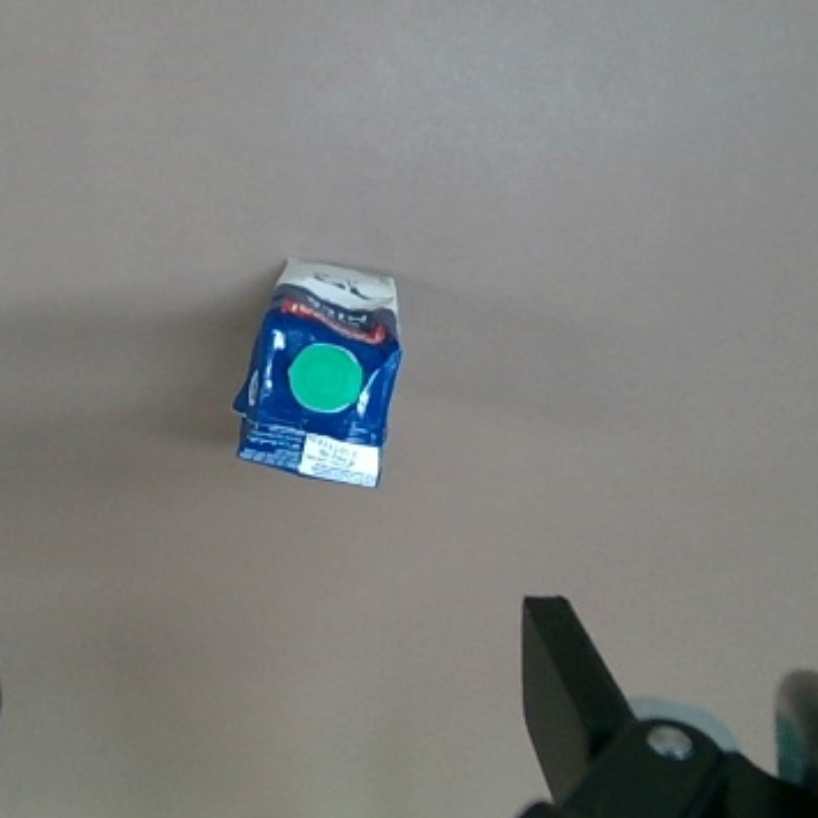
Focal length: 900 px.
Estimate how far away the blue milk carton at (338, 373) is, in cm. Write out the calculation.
Actual size ≈ 7.0 cm
Opposite edges: (251, 358), (394, 383)
Size in the image = √((394 - 251)² + (383 - 358)²) = 145 px
Depth = focal length · actual size / size in the image = 900 · 7.0 / 145 = 43.4 cm
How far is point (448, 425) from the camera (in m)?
0.63
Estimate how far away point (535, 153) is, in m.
0.61
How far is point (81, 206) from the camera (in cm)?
61.5
